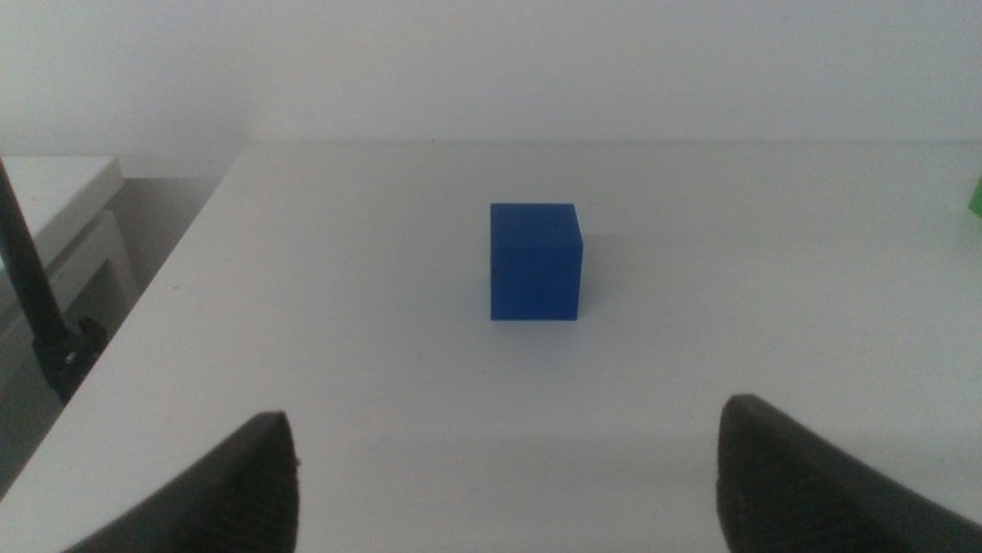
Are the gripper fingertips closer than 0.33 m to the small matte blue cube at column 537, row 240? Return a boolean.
True
